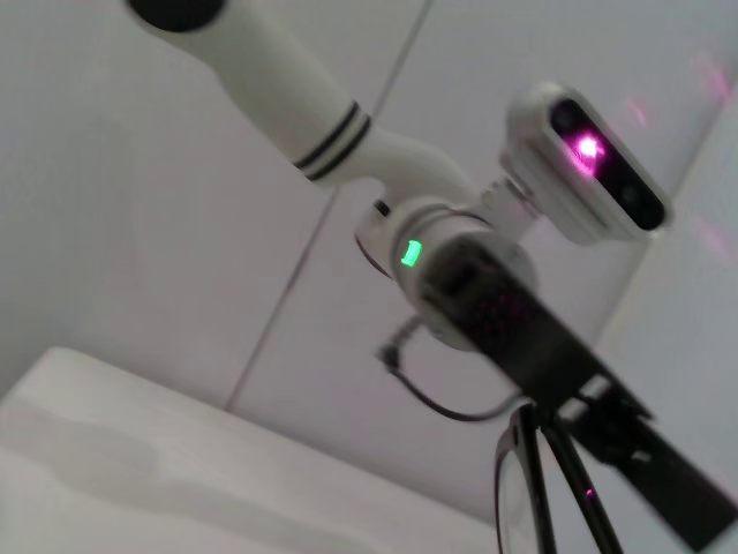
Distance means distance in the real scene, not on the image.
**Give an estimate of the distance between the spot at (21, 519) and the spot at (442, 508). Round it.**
53 centimeters

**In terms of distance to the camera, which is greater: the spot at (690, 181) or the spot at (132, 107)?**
The spot at (690, 181)

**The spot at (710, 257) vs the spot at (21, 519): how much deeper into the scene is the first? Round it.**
36 centimeters

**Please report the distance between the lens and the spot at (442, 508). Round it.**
82 centimeters

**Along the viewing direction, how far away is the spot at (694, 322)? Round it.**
73 centimeters

